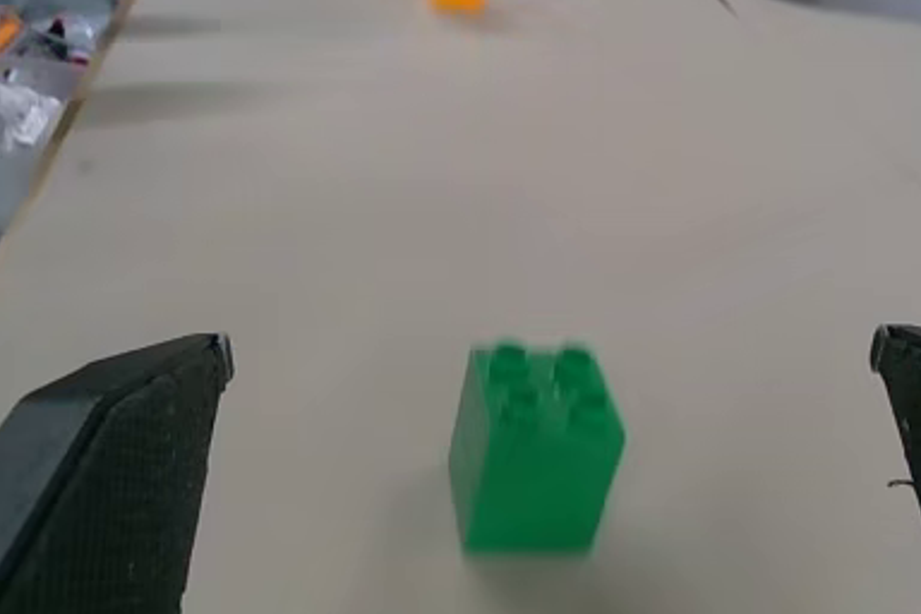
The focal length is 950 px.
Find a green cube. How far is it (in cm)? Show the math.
Location: (536, 449)
Opposite edges: (537, 351), (537, 552)
Span in the image = 552 - 351 = 201 px
Real span: about 4.8 cm
Distance = focal length * real span / span in the image = 950 * 4.8 / 201 = 22.7 cm
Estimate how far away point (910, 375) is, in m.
0.096
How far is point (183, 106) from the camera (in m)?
0.394
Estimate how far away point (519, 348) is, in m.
0.224
